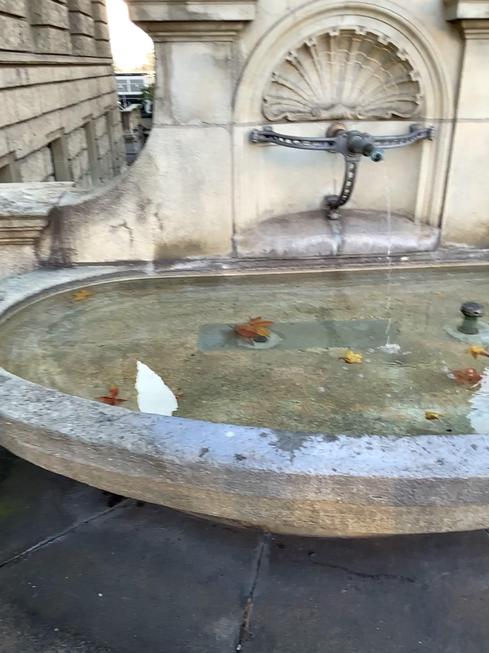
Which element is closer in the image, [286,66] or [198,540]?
[198,540]

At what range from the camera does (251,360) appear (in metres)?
2.79

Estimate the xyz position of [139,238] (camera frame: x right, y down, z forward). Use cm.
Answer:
(-45, -38, 244)

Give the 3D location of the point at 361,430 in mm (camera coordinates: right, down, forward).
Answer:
(479, 425, 2315)

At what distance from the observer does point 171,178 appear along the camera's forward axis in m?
2.34

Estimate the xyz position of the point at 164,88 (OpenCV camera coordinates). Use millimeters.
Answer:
(-314, -927, 2199)

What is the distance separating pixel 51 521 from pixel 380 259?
175 centimetres

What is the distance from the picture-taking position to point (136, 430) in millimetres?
1356

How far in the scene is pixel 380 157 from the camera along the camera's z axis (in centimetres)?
246

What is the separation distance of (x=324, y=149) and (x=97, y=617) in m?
1.90

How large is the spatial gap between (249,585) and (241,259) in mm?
1311

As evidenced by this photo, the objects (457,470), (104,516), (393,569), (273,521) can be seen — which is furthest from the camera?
(104,516)

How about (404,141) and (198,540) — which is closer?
(198,540)

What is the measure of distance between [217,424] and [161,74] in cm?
148

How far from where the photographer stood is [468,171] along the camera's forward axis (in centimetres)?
240

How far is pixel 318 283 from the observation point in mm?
2597

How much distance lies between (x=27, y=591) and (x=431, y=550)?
138 centimetres

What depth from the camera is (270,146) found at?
2.39 meters

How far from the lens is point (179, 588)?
187 centimetres

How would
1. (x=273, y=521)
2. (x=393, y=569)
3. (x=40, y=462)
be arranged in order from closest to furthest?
(x=273, y=521), (x=40, y=462), (x=393, y=569)

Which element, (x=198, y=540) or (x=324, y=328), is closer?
(x=198, y=540)

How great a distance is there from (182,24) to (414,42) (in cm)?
91

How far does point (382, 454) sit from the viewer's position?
1.26 meters
